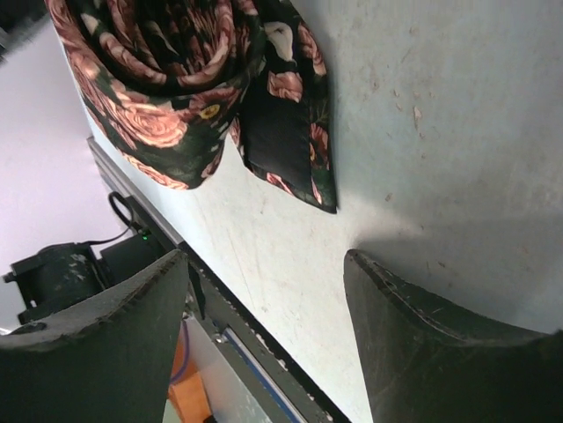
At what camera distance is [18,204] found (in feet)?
2.011

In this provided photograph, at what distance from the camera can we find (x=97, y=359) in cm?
7.1

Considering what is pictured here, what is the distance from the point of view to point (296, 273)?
19.8 cm

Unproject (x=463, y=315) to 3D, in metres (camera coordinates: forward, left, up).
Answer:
(0.082, -0.039, -0.022)

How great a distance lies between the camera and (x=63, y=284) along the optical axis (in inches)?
14.17

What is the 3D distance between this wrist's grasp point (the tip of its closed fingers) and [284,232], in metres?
0.042

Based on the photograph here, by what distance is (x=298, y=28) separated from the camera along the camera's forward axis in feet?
0.376

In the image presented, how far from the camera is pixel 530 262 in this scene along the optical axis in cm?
9.3

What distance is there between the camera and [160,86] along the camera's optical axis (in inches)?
4.23

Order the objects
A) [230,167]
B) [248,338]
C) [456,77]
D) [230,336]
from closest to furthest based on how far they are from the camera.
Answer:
1. [456,77]
2. [230,167]
3. [248,338]
4. [230,336]

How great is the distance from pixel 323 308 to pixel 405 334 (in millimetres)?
107

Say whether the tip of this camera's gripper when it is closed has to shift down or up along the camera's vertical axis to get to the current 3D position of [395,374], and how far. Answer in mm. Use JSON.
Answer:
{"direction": "down", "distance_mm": 21}

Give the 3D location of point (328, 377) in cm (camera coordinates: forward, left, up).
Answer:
(21.8, -2.7, -9.5)

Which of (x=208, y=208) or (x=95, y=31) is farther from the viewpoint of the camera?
(x=208, y=208)

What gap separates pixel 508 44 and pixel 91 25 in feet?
0.349

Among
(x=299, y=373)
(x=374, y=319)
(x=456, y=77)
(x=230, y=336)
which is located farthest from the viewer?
(x=230, y=336)

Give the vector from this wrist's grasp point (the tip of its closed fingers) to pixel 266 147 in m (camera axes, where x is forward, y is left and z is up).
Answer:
(0.006, 0.000, 0.044)

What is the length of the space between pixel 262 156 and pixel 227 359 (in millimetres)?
303

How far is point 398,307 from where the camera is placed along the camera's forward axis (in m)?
0.089

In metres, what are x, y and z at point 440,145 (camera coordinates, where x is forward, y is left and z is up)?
(0.100, -0.041, 0.017)

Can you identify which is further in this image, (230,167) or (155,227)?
(155,227)

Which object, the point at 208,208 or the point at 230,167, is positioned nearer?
the point at 230,167

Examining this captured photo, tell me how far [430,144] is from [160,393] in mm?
105

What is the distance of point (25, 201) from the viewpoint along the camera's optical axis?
61.7cm

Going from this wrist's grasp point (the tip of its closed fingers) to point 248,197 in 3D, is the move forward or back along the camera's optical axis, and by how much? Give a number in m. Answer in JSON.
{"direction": "forward", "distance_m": 0.058}

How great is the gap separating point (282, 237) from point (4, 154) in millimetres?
583

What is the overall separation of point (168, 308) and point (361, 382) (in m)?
0.115
